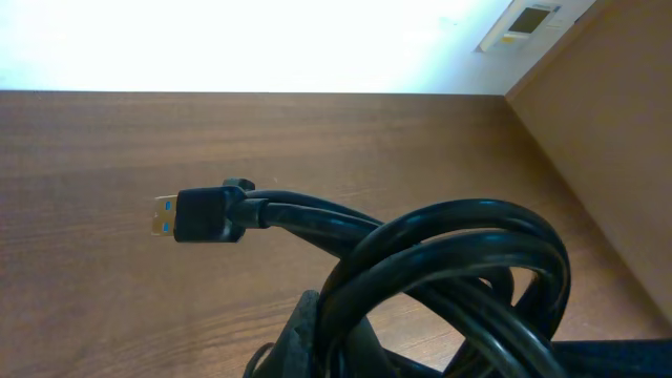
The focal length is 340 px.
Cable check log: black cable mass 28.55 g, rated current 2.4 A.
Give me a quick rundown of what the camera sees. A looped bundle of black cable fills the lower right, with a connector sticking out to the left. Behind it is a brown wood-grain surface, with a bright white area along the top and a tan panel on the right.
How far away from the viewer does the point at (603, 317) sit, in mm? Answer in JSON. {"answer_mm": 632}
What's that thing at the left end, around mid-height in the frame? It's a USB plug with a black housing and a metal tip.
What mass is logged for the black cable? 28.55 g
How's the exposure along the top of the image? Very bright, mostly washed out to white.
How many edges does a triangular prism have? Nine edges.
